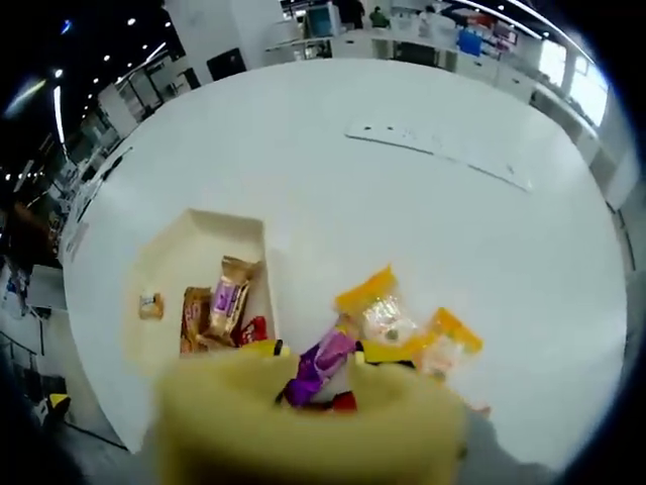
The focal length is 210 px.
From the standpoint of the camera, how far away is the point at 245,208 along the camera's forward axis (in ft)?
0.769

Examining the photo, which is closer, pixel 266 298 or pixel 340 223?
pixel 266 298

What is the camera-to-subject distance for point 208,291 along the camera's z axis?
0.174 metres

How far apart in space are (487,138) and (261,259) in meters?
0.393

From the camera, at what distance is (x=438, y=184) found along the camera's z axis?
208mm

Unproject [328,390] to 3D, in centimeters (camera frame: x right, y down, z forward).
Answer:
(0.7, 10.2, 12.8)

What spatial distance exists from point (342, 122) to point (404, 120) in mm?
102

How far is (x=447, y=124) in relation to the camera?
0.265 metres

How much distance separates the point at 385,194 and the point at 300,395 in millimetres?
200

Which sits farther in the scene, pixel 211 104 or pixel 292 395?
pixel 211 104

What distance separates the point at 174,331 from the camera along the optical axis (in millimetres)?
168

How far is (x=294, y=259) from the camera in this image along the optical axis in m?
0.192

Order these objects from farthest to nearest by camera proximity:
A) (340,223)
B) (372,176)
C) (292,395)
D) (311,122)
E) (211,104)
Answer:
(211,104) > (311,122) > (372,176) > (340,223) > (292,395)

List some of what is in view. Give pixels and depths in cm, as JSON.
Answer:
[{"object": "purple-wrapped snack", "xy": [321, 364], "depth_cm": 12.7}, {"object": "brown-and-purple packet", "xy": [230, 296], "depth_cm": 15.8}]

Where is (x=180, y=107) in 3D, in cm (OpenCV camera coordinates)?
(-66.1, -66.7, 68.0)

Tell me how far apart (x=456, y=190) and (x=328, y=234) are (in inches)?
6.23

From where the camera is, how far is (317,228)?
0.204m

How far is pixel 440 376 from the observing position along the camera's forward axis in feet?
0.355
